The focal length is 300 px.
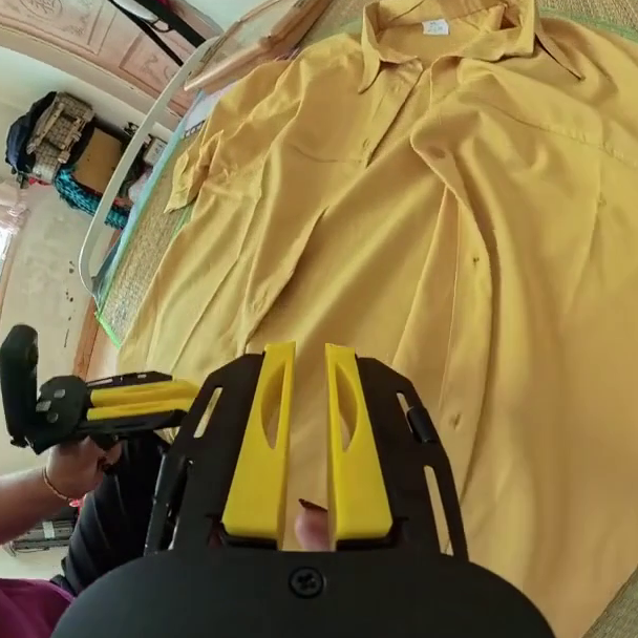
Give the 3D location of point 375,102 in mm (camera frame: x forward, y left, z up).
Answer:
(328, -73, 282)

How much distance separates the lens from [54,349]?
241.5 centimetres

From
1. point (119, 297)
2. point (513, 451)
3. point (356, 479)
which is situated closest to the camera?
point (356, 479)

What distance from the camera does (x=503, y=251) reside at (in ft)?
0.675

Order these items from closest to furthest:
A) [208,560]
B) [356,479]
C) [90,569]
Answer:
[208,560] < [356,479] < [90,569]

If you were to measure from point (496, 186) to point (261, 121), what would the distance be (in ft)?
1.224

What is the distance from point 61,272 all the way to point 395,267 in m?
3.283

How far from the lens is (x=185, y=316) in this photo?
42.3 cm

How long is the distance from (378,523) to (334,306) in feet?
0.723

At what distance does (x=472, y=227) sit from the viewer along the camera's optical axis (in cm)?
22.2

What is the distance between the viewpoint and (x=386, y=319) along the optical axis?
0.251 metres

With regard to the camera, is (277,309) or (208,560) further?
(277,309)

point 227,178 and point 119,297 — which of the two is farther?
point 119,297

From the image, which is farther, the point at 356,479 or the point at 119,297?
the point at 119,297

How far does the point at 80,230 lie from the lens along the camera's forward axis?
2.226m

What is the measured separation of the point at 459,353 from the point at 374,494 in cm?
17.0

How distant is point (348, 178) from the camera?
316 millimetres

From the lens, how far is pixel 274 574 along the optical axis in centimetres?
4.0

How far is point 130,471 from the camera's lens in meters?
0.358

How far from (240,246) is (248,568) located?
1.289ft

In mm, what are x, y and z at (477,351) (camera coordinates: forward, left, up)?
(197, -116, -21)

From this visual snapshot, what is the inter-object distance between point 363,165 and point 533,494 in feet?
1.119

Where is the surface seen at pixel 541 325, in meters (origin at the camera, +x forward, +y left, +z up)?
(0.175, -0.157, 0.000)
